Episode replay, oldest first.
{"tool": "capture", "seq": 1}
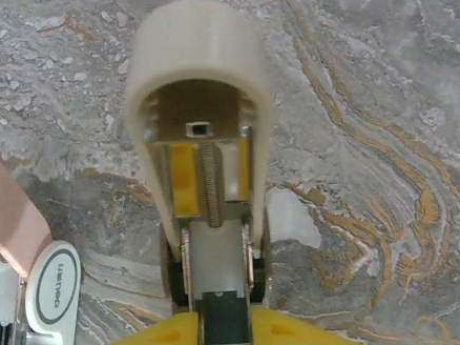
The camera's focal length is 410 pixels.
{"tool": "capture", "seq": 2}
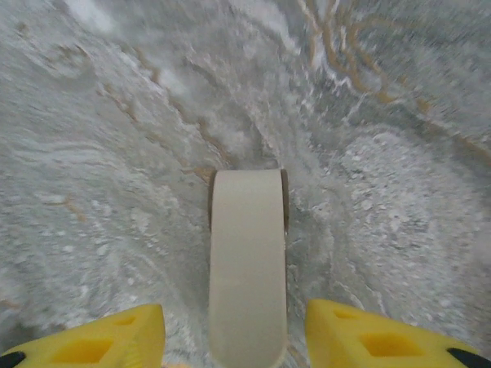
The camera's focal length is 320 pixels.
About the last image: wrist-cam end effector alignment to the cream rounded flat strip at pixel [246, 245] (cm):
right by 0.4, up by 1.9
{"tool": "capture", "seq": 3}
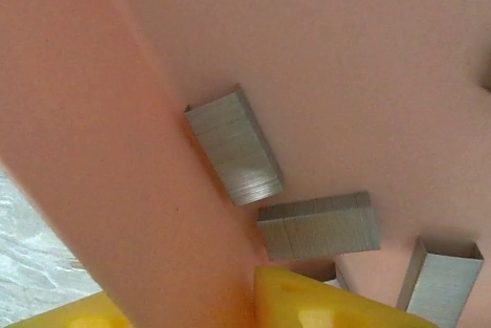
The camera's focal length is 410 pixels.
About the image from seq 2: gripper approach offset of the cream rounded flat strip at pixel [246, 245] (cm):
0.9
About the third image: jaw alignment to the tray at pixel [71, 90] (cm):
left by 2.2, up by 5.2
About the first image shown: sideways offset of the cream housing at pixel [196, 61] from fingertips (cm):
left by 0.4
